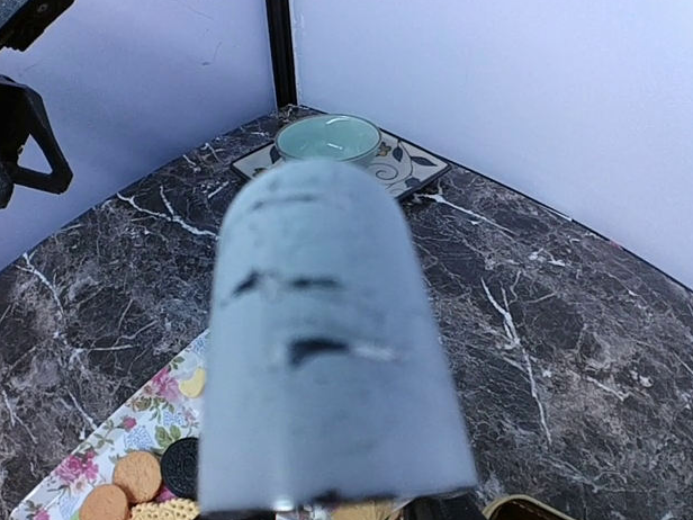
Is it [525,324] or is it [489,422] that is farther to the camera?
[525,324]

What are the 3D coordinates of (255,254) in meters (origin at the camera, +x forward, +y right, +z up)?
(0.092, -0.022, 0.001)

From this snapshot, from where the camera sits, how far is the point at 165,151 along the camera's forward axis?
0.564 meters

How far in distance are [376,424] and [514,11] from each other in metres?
0.473

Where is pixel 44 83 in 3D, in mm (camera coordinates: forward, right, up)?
(362, -396, 234)

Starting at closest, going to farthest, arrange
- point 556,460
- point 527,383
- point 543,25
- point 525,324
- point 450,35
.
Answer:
point 556,460, point 527,383, point 525,324, point 543,25, point 450,35

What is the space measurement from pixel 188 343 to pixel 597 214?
0.495 meters

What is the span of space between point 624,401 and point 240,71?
710mm

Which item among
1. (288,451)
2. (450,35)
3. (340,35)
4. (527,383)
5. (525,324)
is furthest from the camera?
(340,35)

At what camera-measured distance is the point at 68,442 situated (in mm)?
235

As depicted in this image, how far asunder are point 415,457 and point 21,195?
0.584 m

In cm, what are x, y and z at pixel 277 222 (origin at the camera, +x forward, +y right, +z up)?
(9.6, -1.7, 0.9)

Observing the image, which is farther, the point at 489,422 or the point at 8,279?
the point at 8,279

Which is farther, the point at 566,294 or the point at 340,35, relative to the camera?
the point at 340,35

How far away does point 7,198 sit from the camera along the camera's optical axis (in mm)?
137

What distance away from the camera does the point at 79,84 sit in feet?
1.321

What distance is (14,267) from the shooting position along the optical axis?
0.378 metres

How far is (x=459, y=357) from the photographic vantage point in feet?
0.994

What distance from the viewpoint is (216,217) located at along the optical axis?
433mm

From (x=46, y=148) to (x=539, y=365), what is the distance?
0.405 metres

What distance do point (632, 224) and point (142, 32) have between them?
2.343 ft

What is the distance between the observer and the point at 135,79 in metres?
0.466

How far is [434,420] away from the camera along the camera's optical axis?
73 mm
